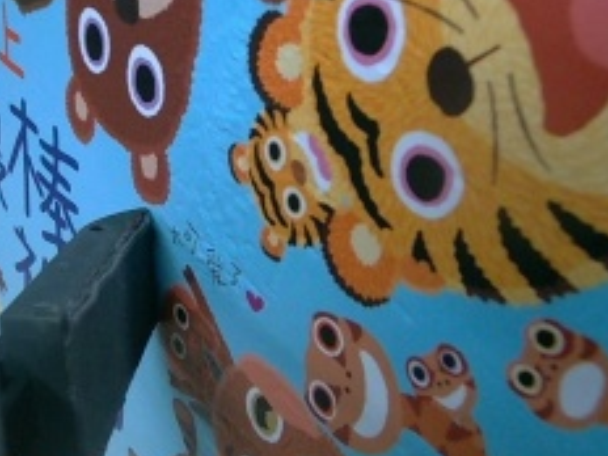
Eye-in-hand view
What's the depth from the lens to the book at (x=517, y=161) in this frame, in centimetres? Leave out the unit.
5.1
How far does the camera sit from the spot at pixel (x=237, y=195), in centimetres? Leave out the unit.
7.8
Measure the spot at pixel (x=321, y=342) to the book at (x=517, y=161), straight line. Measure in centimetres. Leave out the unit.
3.5
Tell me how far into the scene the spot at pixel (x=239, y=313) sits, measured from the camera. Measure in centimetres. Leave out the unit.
8.4
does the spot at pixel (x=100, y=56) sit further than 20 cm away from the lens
No
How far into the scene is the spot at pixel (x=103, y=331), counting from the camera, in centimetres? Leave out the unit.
7.8
